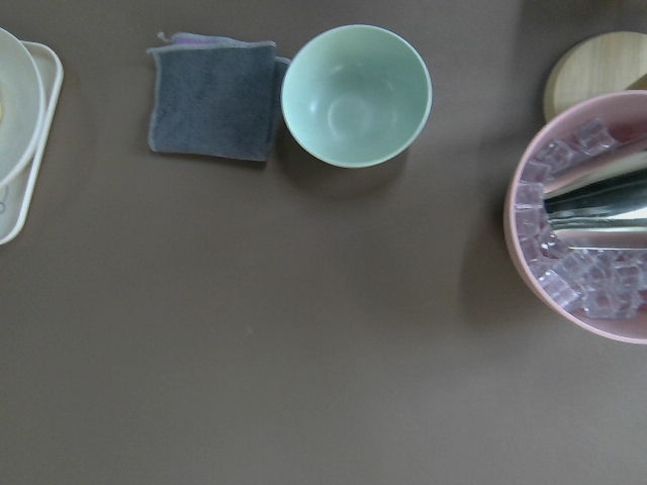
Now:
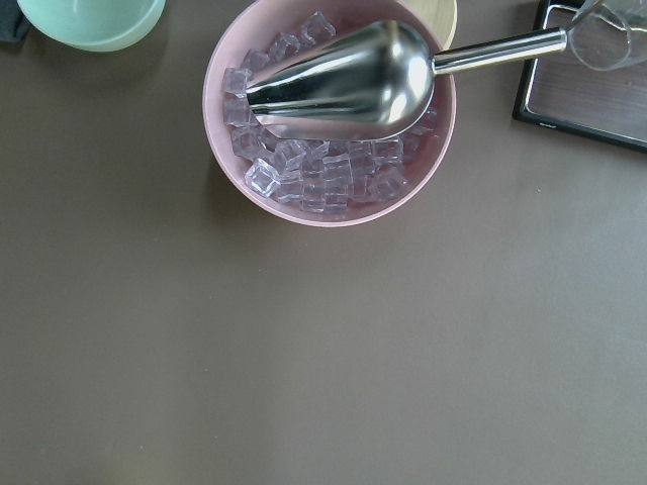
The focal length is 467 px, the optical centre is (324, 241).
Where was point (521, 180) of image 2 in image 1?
out of view
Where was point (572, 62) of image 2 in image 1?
out of view
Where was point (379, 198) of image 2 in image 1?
out of view
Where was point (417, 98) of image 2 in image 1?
out of view
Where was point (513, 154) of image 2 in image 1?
out of view
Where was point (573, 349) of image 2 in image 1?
out of view
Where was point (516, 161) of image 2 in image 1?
out of view
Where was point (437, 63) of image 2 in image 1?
out of view
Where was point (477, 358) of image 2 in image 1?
out of view
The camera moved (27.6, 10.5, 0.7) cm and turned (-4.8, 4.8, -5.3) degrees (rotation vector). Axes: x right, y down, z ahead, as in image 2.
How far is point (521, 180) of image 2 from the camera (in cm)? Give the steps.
Match in image 1: out of view, so can't triangulate
Depth by eye ≈ 45.9 cm
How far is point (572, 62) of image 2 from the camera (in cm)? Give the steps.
Match in image 1: out of view, so can't triangulate
Depth by eye ≈ 46.1 cm
